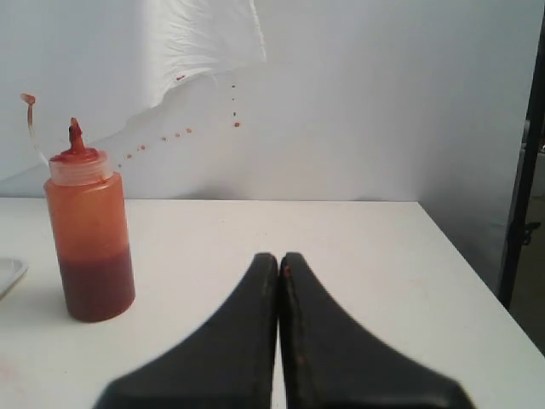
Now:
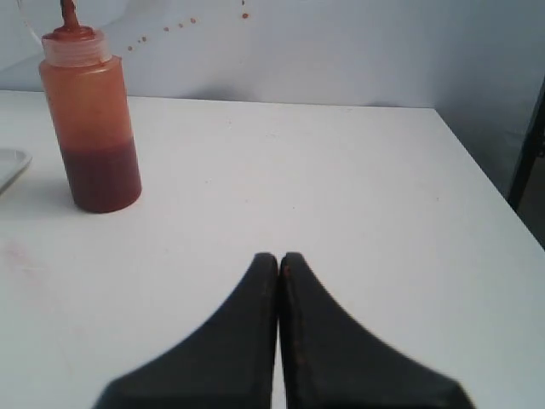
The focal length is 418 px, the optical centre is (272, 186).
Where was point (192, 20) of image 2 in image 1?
[188, 130]
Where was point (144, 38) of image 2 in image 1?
[143, 147]
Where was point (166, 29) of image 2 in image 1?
[164, 139]
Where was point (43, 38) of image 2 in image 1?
[51, 160]
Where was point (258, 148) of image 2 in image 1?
[250, 247]
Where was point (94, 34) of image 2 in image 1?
[97, 155]
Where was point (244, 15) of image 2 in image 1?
[236, 124]
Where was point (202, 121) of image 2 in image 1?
[196, 221]
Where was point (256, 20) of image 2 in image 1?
[248, 127]
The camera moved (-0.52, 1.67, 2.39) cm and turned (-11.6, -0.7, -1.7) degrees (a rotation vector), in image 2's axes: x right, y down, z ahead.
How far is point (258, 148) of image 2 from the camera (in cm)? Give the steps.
In image 1: (250, 247)
Lens distortion: small
With the camera's turn undone = (250, 247) rotated by (11.6, 0.7, 1.7) degrees = (255, 161)
Parallax in y = 161 - 148 = 13 px
Pixels from centre = 161 - 186 = -25 px
Depth = (focal length * move down - pixels from centre * move ahead) / parallax = (418 * 1.67 - (-25) * 2.39) / 13 = (698.06 - (-59.75)) / 13 = 757.81 / 13 = 58.3 cm
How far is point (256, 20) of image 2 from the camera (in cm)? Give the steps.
In image 1: (248, 127)
Lens distortion: small
With the camera's turn undone = (248, 127) rotated by (11.6, 0.7, 1.7) degrees = (255, 36)
Parallax in y = 36 - 20 = 16 px
Pixels from centre = 36 - 186 = -150 px
Depth = (focal length * move down - pixels from centre * move ahead) / parallax = (418 * 1.67 - (-150) * 2.39) / 16 = (698.06 - (-358.5)) / 16 = 1056.56 / 16 = 66.0 cm
